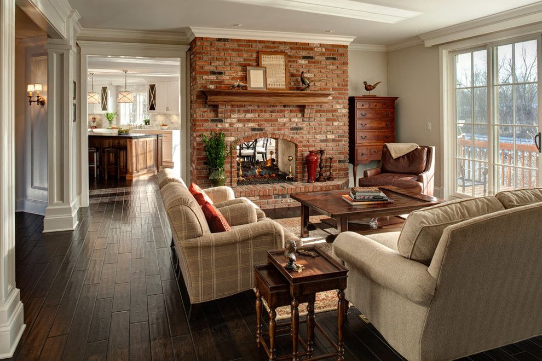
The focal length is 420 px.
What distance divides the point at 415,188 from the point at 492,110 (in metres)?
1.57

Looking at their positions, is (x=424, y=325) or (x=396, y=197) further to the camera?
(x=396, y=197)

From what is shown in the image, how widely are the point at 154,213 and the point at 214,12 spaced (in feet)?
9.12

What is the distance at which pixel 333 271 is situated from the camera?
83.4 inches

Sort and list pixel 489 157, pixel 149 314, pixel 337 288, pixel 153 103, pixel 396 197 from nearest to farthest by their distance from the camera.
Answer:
pixel 337 288
pixel 149 314
pixel 396 197
pixel 489 157
pixel 153 103

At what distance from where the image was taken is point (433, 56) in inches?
261

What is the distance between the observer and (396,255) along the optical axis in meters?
2.08

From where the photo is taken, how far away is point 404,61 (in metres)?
7.20

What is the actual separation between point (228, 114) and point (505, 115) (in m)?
3.84

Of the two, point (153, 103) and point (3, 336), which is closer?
point (3, 336)

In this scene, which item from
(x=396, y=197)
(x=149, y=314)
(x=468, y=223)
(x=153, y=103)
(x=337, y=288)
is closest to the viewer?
(x=468, y=223)

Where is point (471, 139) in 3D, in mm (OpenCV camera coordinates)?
(2979, -606, 6250)

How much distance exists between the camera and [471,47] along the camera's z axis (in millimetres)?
6066

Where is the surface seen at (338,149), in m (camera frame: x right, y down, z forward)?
(1.11, -0.51, 6.95)

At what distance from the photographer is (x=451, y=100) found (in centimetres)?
651

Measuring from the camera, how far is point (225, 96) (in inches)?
239

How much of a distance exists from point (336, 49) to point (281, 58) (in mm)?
989

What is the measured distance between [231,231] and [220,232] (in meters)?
0.09

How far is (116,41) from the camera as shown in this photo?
20.3ft

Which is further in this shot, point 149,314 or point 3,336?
point 149,314

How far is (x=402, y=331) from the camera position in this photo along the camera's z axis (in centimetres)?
204

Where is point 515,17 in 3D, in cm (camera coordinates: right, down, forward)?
(303, -202, 521)

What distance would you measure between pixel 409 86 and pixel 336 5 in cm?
261
